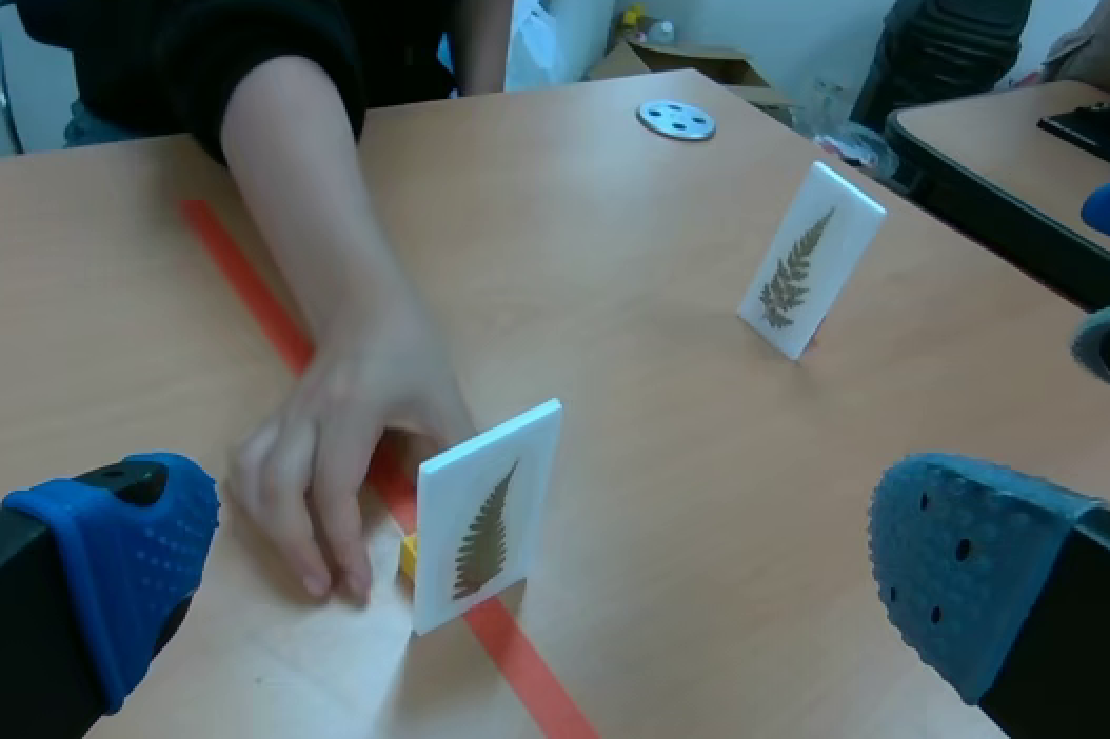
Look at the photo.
[request] What's the end-to-end length of the card @ (830, 226)? [centimetres] Reply in plain English.
[reply] Best guess, 10cm.
[request] depth from camera for the card @ (830, 226)
[centimetres] Reply in plain English.
[reply] 49cm.
